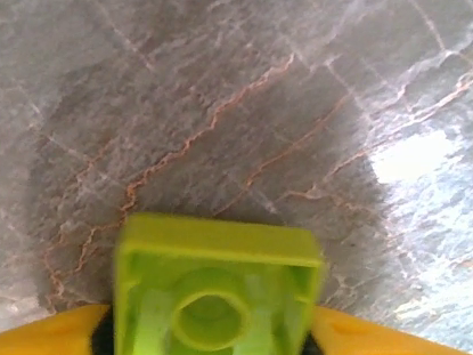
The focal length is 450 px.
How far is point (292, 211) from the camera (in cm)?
8.1
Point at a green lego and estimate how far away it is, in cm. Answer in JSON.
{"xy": [215, 295], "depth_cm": 7.7}
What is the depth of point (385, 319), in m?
0.091
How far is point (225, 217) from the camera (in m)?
0.082
